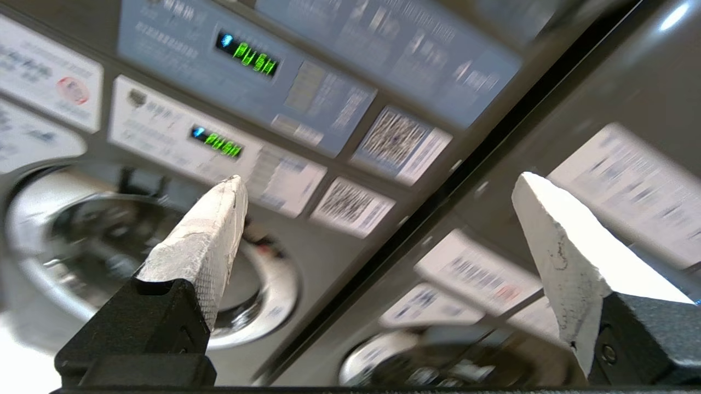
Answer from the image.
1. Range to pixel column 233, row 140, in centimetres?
46.1
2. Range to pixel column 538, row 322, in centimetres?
64.2
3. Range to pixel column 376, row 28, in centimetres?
36.4
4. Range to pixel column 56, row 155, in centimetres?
50.0
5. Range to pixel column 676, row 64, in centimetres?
36.1
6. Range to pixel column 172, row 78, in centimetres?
40.9
